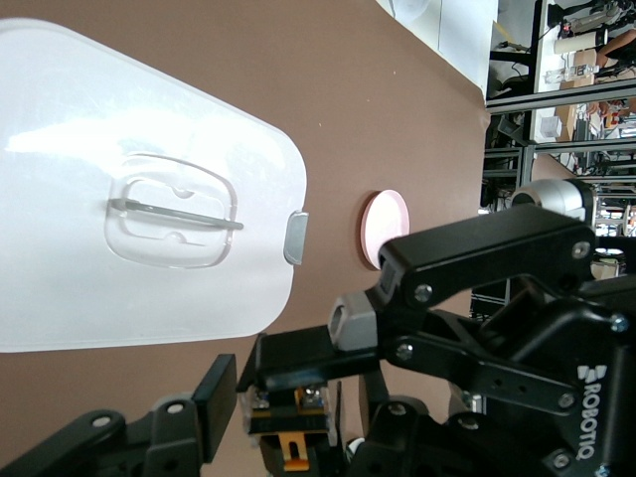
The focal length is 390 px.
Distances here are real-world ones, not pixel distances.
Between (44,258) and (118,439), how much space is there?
0.22m

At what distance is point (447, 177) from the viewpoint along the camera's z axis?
110.1cm

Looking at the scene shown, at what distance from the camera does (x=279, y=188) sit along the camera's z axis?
0.43 metres

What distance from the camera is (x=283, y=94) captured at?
2.047ft

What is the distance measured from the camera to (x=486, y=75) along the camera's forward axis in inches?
48.61

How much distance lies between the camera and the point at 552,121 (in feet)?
5.63

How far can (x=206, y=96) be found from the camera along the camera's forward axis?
0.35 metres

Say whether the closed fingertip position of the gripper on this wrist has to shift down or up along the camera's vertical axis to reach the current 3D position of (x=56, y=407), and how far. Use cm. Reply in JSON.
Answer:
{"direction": "down", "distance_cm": 12.0}

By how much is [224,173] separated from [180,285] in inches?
4.55

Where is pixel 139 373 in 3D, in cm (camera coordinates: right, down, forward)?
(-23.1, 16.6, 48.7)

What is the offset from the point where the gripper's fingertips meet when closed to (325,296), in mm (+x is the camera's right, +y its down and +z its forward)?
(19, 42, 582)

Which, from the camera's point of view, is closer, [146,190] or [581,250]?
[581,250]

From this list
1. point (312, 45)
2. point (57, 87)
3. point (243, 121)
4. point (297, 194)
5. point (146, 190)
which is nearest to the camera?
point (57, 87)

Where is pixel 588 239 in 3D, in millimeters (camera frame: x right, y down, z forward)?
(79, -1, 112)

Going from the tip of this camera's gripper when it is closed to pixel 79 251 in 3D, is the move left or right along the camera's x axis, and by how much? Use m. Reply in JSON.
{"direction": "left", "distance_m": 0.173}

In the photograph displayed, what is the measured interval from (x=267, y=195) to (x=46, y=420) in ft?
1.13

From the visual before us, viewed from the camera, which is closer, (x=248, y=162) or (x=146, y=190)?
(x=146, y=190)

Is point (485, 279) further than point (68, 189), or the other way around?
point (68, 189)

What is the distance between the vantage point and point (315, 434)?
0.433ft

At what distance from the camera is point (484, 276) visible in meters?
0.12

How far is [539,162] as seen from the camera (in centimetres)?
179.9

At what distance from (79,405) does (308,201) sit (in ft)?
1.46

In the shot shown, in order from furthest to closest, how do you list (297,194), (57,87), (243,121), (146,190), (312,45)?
(312,45) > (297,194) > (243,121) > (146,190) > (57,87)

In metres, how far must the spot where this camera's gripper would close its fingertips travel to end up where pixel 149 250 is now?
0.22

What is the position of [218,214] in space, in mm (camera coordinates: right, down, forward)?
(-101, -28, 379)

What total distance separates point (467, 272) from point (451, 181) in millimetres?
1084

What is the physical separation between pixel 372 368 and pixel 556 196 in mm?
143
